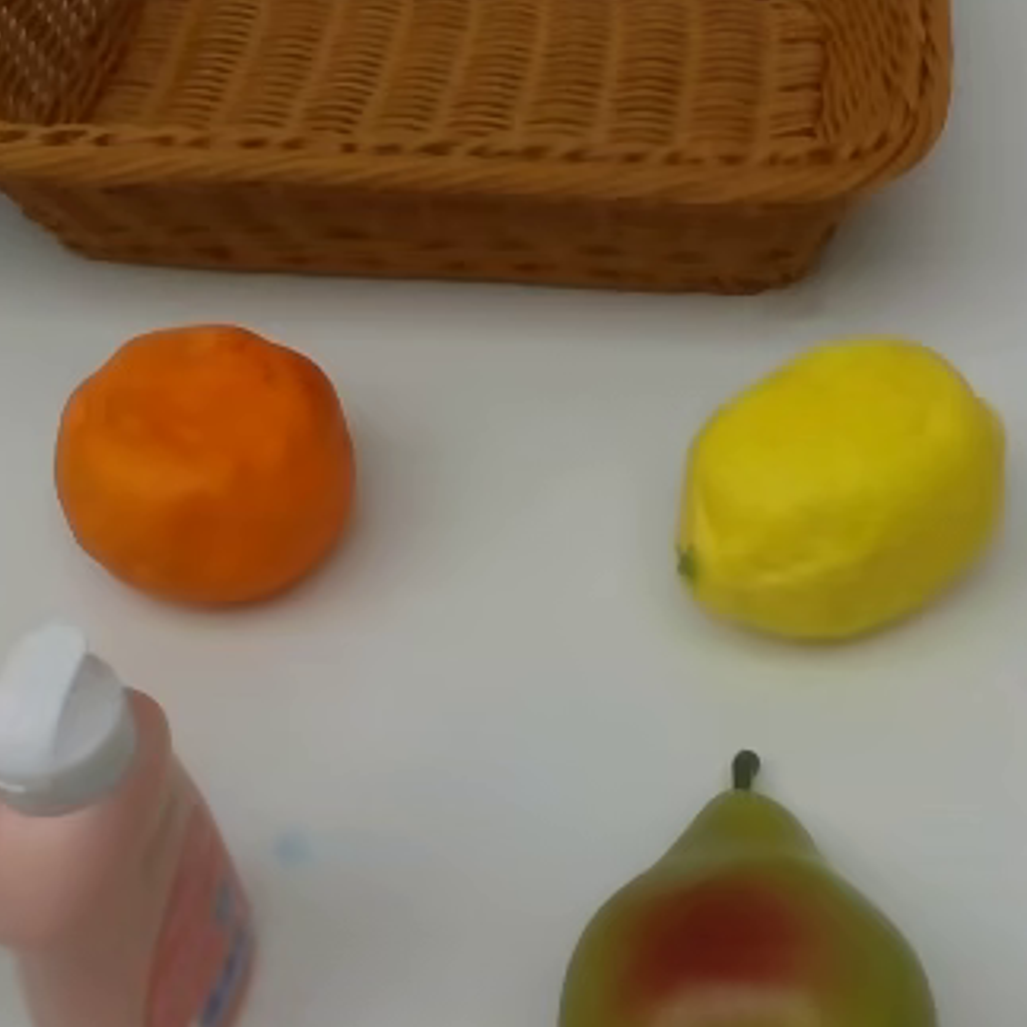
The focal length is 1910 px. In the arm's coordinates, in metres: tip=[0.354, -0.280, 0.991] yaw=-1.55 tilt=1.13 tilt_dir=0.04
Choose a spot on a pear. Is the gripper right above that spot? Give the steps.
Pear: pixel (745, 1022)
Spot straight below the gripper: below the picture
Offset right in the picture ≈ 0.028 m
Offset up in the picture ≈ 0.096 m
Picture right, in the arm's axes = (cos(yaw), sin(yaw)) = (cos(-1.55), sin(-1.55)) = (0.021, -1.000)
Picture up, in the arm's axes = (-sin(yaw), cos(yaw)) = (1.000, 0.021)
Move = offset right × picture right + offset up × picture up = 0.028 × (0.021, -1.000) + 0.096 × (1.000, 0.021) = (0.097, -0.026) m
New position = tip + move = (0.354, -0.280) + (0.097, -0.026) = (0.451, -0.306) m
Length of the move = √(0.097² + (-0.026)²) = 0.100 m
Lined up (within 0.02 m)? 0.100 ≥ 0.02, so no
